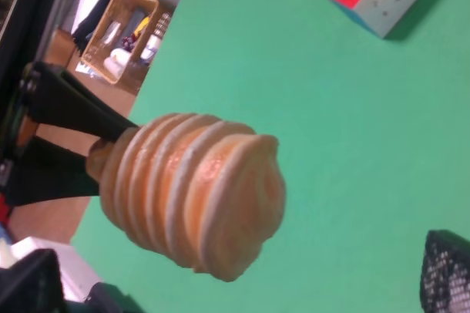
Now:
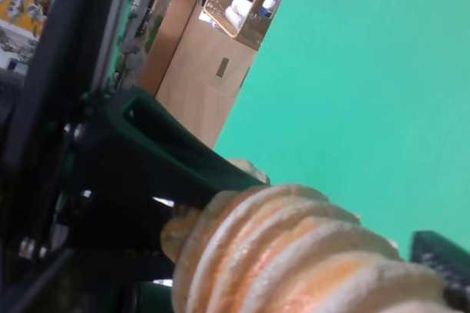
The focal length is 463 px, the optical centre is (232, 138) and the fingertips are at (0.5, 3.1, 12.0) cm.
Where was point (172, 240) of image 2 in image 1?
[95, 163]
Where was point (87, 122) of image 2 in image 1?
[36, 77]
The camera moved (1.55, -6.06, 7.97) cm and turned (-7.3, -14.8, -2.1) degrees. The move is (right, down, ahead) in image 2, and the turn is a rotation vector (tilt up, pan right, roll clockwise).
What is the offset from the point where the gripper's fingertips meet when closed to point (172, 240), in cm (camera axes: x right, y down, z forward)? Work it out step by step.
In image 1: (95, 163)
Lens distortion: small
Corrected for the turn = (95, 163) rotated by (7.3, 14.8, 2.1) degrees = (219, 101)
Shift in y = 101 - 240 = -139 px
Pixels from centre = 101 - 138 = -37 px
Depth = (focal length * move down - pixels from centre * move ahead) / shift = (463 * (-6.06) - (-37) * 7.97) / (-139) = (-2805.78 - (-294.89)) / (-139) = -2510.89 / (-139) = 18.1 cm
Right of the camera = (x - centre x) * depth / focal length = (172 - 232) * 18.1 / 463 = -2.3 cm
Down from the camera = (y - centre y) * depth / focal length = (240 - 138) * 18.1 / 463 = 4.0 cm
From the fingertips = (right, down, depth) - fingertips = (-2.3, 4.0, 18.1) - (0.5, 3.1, 12.0) = (-2.8, 0.9, 6.1) cm
Would the fingertips close on that exact spot? no
